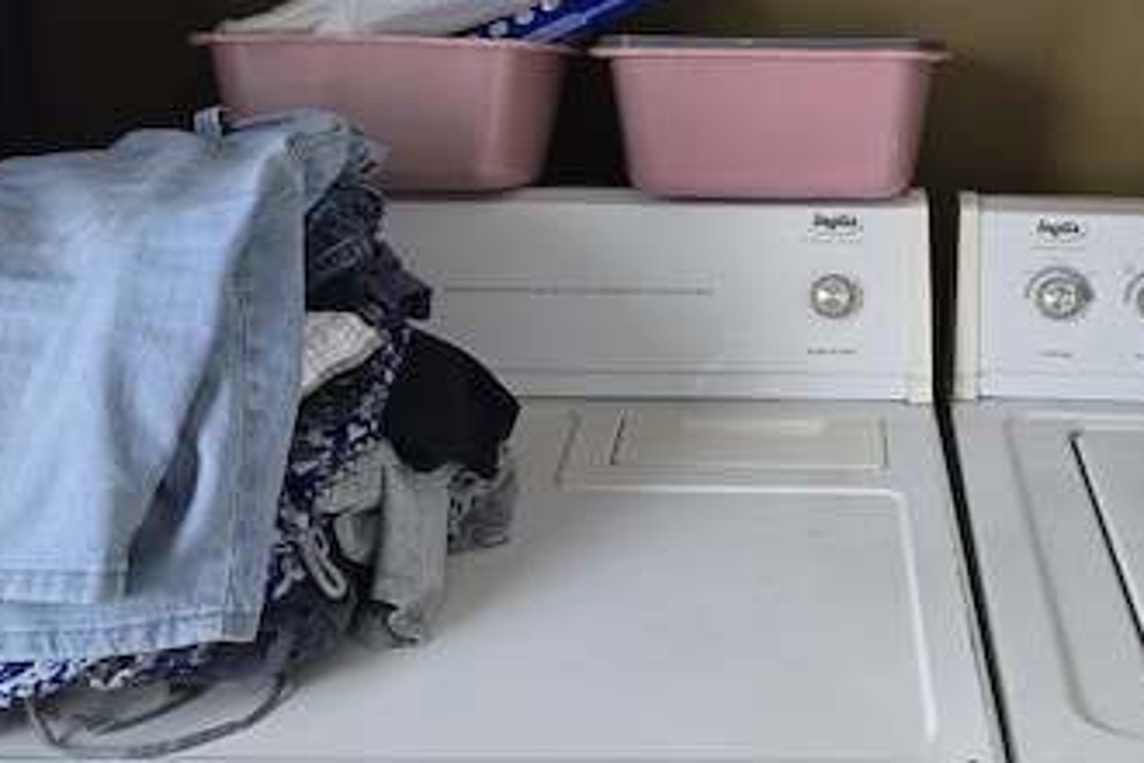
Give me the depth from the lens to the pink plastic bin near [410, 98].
1.77 m
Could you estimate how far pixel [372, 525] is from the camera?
1.44 m
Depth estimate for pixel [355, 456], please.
1.43 m
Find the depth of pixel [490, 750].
1.31 m
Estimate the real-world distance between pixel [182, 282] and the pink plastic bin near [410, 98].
0.48 m
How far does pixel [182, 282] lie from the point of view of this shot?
1.32 m
